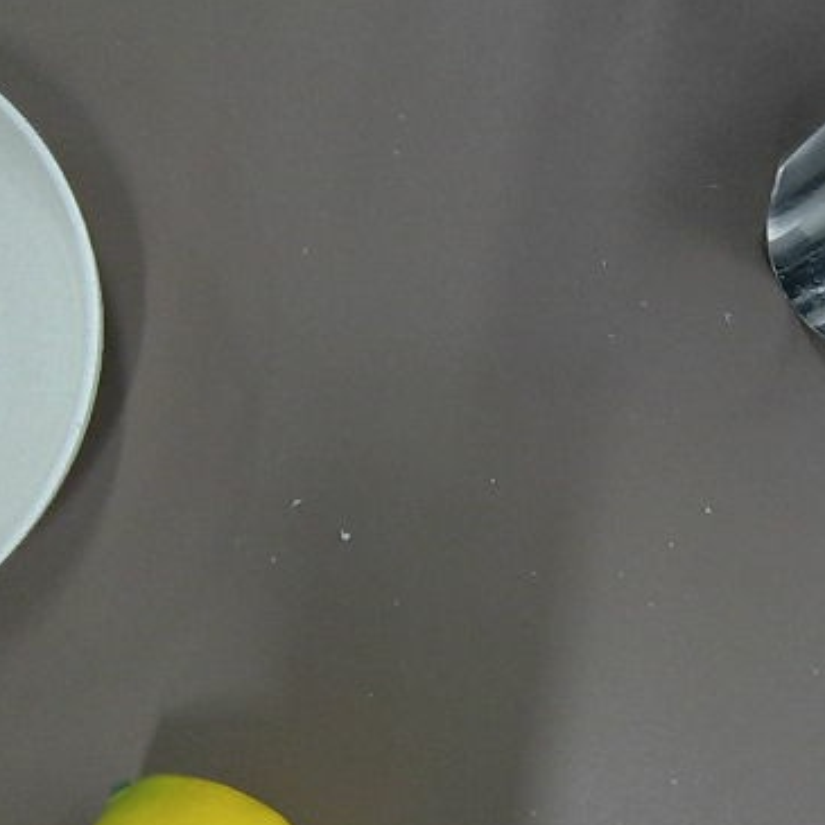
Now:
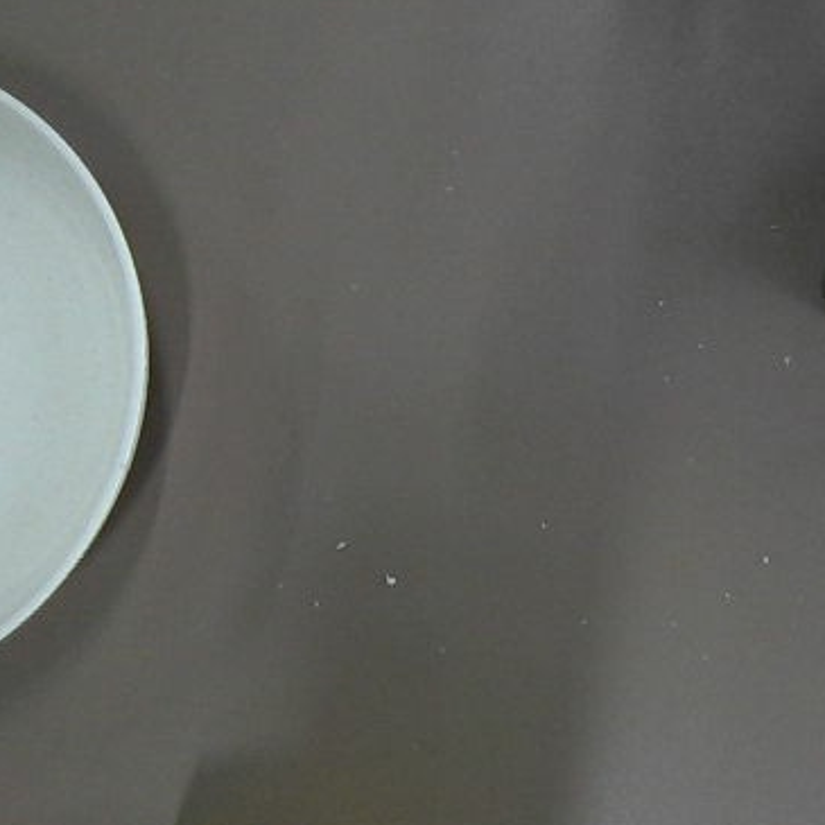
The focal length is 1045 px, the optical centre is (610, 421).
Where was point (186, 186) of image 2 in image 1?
[138, 153]
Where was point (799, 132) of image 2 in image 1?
[737, 92]
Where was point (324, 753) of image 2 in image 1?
[283, 704]
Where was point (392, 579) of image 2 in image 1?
[346, 535]
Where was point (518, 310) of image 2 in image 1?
[466, 270]
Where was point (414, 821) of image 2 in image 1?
[372, 767]
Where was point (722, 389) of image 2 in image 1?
[665, 345]
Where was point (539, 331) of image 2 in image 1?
[486, 290]
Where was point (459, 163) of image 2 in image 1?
[406, 127]
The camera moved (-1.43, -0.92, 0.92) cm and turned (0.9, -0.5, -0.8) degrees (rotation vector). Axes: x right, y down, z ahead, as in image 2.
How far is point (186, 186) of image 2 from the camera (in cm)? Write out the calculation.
In image 1: (138, 153)
Lens distortion: small
With the camera's turn undone = (138, 153) rotated by (-0.9, 0.5, 0.8) degrees = (154, 165)
Disparity in x = 154 − 186 = -32 px
Pixels from centre = 154 − 610 = -456 px
Depth = (focal length × move right − pixels from centre × move ahead) / disparity = (1045 × (-1.43) − (-456) × 0.92) / (-32) = (-1494.35 − (-419.52)) / (-32) = -1074.83 / (-32) = 33.6 cm
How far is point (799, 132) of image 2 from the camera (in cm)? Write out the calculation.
In image 1: (737, 92)
Lens distortion: small
With the camera's turn undone = (737, 92) rotated by (-0.9, 0.5, 0.8) degrees = (750, 111)
Disparity in x = 750 − 799 = -49 px
Pixels from centre = 750 − 610 = 140 px
Depth = (focal length × move right − pixels from centre × move ahead) / disparity = (1045 × (-1.43) − 140 × 0.92) / (-49) = (-1494.35 − 128.8) / (-49) = -1623.15 / (-49) = 33.1 cm
